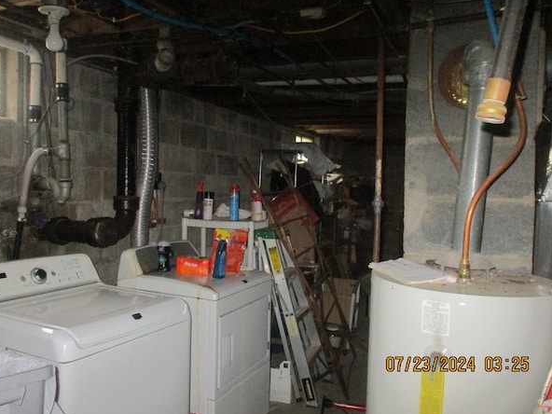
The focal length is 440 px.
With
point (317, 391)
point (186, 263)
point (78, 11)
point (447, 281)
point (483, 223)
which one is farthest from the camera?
point (317, 391)

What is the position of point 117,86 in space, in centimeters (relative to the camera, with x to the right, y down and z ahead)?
(-104, -79, 284)

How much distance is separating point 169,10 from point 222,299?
149 cm

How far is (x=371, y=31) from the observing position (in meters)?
2.22

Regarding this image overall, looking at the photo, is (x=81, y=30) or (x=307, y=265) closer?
(x=81, y=30)

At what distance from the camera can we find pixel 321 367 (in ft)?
12.0

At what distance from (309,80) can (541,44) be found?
6.40ft

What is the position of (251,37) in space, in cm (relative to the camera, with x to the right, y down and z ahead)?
(-13, -91, 233)

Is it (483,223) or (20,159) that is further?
(20,159)

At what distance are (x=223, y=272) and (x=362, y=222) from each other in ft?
15.4

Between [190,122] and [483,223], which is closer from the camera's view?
[483,223]

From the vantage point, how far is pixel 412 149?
1.99 metres

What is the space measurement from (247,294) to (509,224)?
1.41 metres

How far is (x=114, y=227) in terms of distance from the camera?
2.58 metres

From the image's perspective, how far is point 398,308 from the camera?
4.75 feet

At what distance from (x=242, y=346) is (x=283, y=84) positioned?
7.23ft

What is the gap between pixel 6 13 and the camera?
2.12 m

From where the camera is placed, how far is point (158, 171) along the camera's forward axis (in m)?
3.36

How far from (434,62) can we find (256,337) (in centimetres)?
182

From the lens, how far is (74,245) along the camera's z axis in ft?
8.81

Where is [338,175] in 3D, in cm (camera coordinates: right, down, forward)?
(101, -50, 703)

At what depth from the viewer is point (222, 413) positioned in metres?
2.37

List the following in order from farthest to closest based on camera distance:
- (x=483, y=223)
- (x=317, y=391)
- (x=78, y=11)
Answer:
(x=317, y=391)
(x=78, y=11)
(x=483, y=223)
